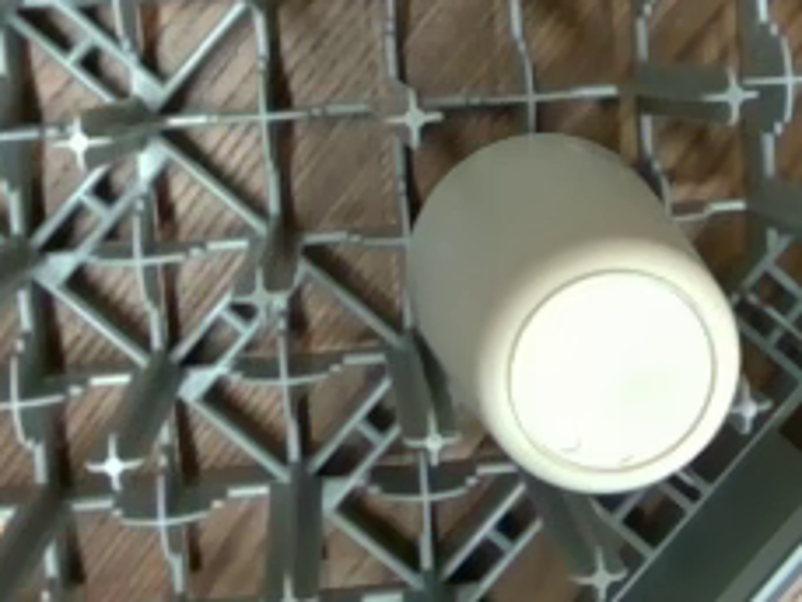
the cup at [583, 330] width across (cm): 6.1
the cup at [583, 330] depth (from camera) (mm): 242
